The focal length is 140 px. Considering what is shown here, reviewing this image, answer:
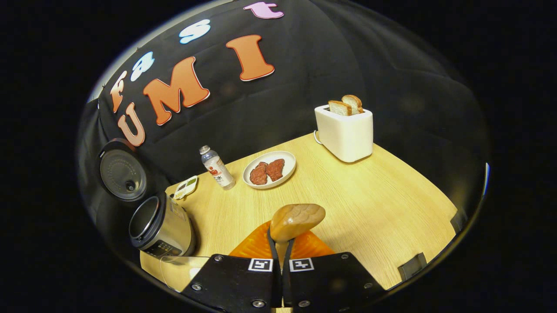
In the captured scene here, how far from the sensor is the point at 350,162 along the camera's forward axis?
399 mm

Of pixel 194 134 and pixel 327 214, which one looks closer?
pixel 327 214

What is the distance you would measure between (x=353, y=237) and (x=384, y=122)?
67.4 cm

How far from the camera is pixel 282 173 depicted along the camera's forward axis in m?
0.461

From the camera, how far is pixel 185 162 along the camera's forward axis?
695mm

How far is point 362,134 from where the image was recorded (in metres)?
0.324

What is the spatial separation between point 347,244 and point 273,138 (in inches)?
24.04

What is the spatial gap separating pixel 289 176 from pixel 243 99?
1.440 ft

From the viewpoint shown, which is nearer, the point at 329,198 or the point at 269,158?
the point at 329,198

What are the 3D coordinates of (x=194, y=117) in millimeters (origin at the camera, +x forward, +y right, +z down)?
(565, -420, -236)

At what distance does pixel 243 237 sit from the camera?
0.291 metres

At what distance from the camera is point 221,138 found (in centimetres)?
65.4

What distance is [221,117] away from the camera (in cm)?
59.5

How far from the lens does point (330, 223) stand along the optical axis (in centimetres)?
25.8

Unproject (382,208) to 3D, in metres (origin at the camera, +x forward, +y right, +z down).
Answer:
(0.228, 0.227, 0.123)

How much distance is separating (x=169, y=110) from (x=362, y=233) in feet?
3.001

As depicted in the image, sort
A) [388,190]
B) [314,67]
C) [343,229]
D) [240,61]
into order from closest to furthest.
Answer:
[343,229], [388,190], [240,61], [314,67]

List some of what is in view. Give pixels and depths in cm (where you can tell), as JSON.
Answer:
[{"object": "wooden spoon", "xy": [296, 221]}, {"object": "rice cooker", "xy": [159, 226]}, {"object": "bare wooden table", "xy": [383, 204], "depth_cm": 23.6}, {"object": "clear container", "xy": [179, 267]}, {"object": "white toaster", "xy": [344, 132], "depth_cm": 33.2}, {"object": "small bottle", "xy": [216, 167], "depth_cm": 44.3}]
